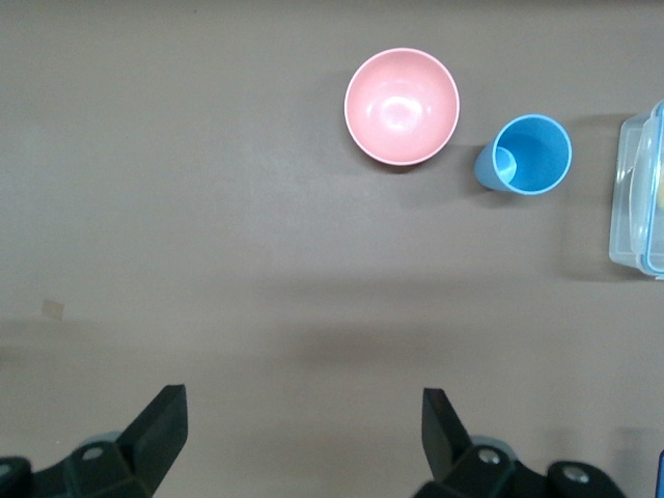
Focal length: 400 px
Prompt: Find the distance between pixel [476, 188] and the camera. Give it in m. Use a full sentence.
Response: Along the camera's viewing axis, pixel [476, 188] is 0.531 metres out.

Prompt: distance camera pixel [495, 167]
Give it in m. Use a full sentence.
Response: The z-distance from the camera to pixel [495, 167] is 0.433 metres.

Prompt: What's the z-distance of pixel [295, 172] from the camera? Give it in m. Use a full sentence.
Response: The camera sees pixel [295, 172] at a depth of 0.536 metres.

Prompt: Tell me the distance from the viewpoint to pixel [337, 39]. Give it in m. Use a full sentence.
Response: The z-distance from the camera to pixel [337, 39] is 0.522 metres.

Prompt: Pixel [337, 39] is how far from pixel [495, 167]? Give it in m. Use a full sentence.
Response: The direct distance between pixel [495, 167] and pixel [337, 39] works out to 0.267 metres.

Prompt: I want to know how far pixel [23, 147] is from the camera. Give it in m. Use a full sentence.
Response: Measured from the camera, pixel [23, 147] is 0.543 metres away.

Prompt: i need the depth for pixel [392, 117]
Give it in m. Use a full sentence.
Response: The camera's distance to pixel [392, 117] comes out to 0.514 metres.

